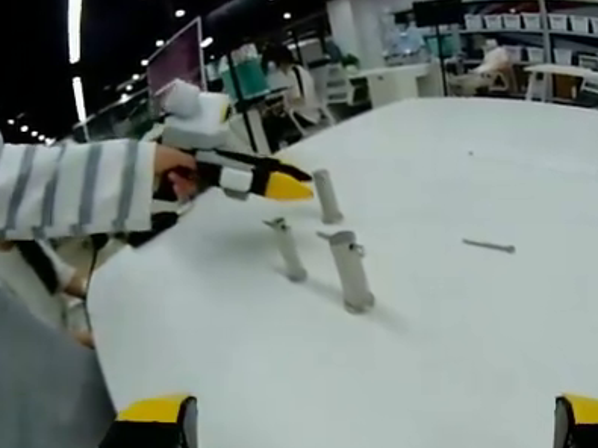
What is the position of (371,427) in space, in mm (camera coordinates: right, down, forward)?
(38, 118, 157)

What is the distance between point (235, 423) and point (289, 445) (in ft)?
0.15

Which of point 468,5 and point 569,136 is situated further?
point 468,5

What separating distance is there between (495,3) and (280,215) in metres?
5.42

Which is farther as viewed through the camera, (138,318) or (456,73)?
(456,73)

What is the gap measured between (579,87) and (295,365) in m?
4.89

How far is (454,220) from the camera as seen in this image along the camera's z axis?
0.32 meters

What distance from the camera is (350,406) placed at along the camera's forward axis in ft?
0.57

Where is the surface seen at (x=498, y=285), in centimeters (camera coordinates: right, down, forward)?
(15.8, 4.7, 21.7)

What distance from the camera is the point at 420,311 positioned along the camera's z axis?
225 millimetres

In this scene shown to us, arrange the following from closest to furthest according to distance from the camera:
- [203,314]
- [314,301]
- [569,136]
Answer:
[314,301]
[203,314]
[569,136]

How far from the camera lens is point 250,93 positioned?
1962 millimetres

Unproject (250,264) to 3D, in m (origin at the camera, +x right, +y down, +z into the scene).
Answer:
(-0.056, 0.045, 0.366)

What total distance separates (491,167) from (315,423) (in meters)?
0.42

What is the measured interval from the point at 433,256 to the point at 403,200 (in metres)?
0.13

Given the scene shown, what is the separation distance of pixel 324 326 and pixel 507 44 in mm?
5413

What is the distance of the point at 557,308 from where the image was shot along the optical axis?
0.570 ft

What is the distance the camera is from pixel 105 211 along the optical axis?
0.988ft

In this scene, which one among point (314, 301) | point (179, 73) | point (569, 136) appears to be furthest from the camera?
point (179, 73)

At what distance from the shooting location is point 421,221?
33.5cm

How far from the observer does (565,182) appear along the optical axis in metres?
0.32

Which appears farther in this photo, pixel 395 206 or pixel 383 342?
pixel 395 206

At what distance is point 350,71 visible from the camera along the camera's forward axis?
13.113 ft
